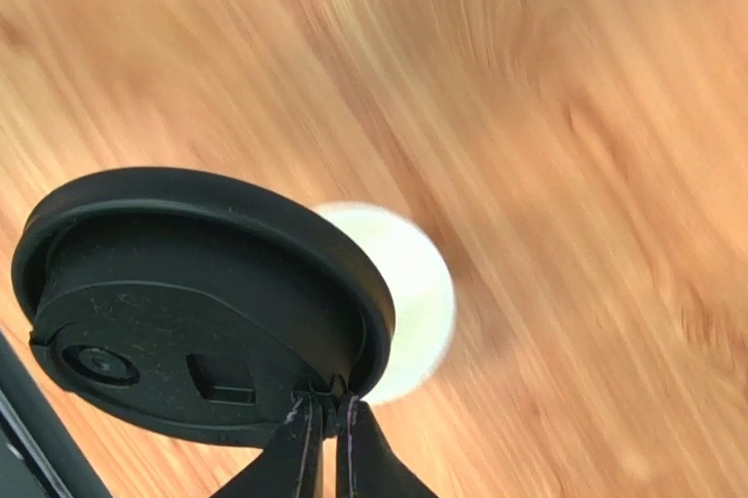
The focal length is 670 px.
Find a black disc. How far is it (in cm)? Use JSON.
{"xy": [204, 298], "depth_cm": 12.8}
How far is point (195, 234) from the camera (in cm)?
12.9
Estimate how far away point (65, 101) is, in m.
0.386
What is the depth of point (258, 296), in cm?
13.0
